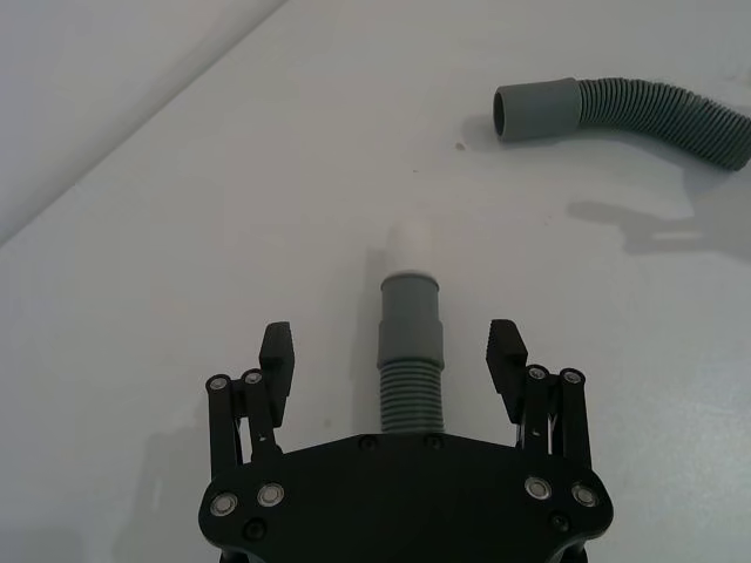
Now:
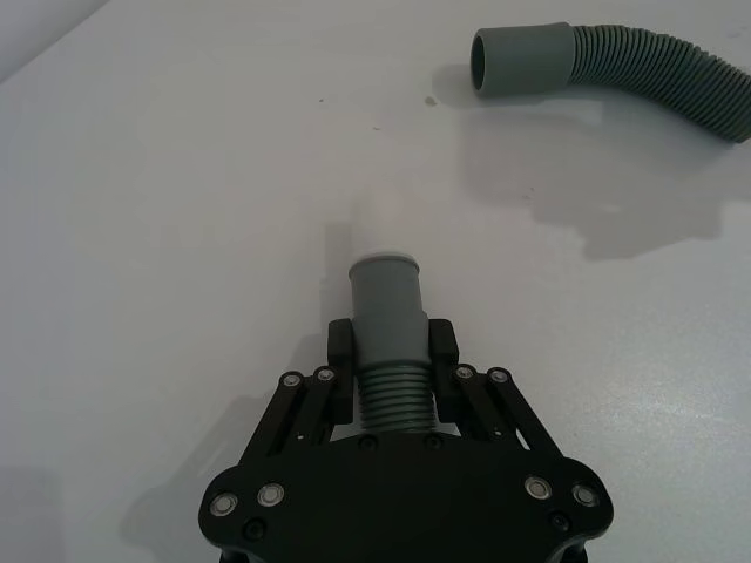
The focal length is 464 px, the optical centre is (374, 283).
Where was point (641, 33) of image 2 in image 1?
[638, 83]
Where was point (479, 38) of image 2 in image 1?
[499, 94]
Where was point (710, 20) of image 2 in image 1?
[706, 67]
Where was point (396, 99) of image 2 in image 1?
[430, 146]
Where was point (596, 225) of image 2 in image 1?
[608, 245]
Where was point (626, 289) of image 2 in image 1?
[637, 298]
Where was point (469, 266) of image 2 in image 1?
[498, 282]
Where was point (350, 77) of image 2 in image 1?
[390, 130]
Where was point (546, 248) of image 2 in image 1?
[564, 265]
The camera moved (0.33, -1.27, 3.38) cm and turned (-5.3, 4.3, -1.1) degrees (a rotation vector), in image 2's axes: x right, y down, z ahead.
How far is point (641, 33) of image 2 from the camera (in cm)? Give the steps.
Same point in image 1: (638, 83)
Lens distortion: small
With the camera's turn undone = (638, 83) rotated by (5.3, -4.3, 1.1) degrees = (608, 44)
Shift in x = 608 − 641 = -33 px
Pixels from centre = 608 − 374 = 234 px
Depth = (focal length × move right − pixels from centre × move ahead) / shift = (464 × 0.33 − 234 × 3.38) / (-33) = (153.12 − 790.92) / (-33) = -637.8 / (-33) = 19.3 cm
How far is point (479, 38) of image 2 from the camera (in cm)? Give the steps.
Same point in image 1: (499, 94)
Lens distortion: small
With the camera's turn undone = (499, 94) rotated by (5.3, -4.3, 1.1) degrees = (471, 48)
Shift in y = 48 − 38 = 10 px
Pixels from centre = 48 − 283 = -235 px
Depth = (focal length × move down − pixels from centre × move ahead) / shift = (464 × (-1.27) − (-235) × 3.38) / 10 = (-589.28 − (-794.3)) / 10 = 205.02 / 10 = 20.5 cm
